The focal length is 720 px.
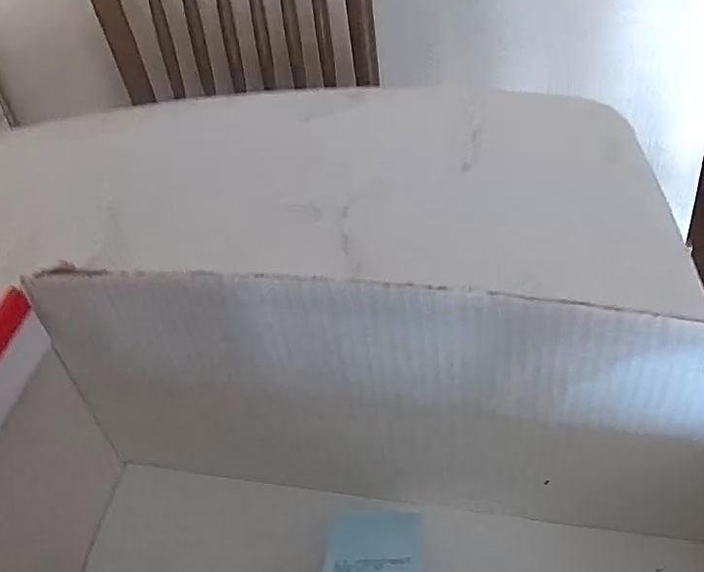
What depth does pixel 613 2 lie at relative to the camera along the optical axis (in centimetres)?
105.3

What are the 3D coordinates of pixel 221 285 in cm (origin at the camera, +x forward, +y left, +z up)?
(21.6, 3.9, 0.1)

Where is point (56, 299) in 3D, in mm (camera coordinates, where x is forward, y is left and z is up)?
(235, 101, -1)

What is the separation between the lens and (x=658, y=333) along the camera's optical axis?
18.3 centimetres

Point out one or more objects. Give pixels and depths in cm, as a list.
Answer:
- table [332, 190]: 43.5 cm

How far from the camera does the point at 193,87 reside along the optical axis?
1.222m

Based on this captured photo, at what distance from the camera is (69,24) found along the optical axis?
1.177 metres

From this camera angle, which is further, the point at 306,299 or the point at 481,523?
the point at 481,523

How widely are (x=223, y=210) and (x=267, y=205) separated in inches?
1.10

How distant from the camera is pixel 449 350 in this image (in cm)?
21.0

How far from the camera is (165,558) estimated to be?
26.6cm

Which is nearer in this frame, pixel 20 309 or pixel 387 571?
pixel 387 571

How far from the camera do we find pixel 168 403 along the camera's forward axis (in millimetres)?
262

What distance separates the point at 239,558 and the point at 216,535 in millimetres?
15

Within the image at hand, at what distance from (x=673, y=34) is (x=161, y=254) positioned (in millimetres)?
997

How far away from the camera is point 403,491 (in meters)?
0.265

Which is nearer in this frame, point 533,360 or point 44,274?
point 533,360

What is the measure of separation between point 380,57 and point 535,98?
0.733 m
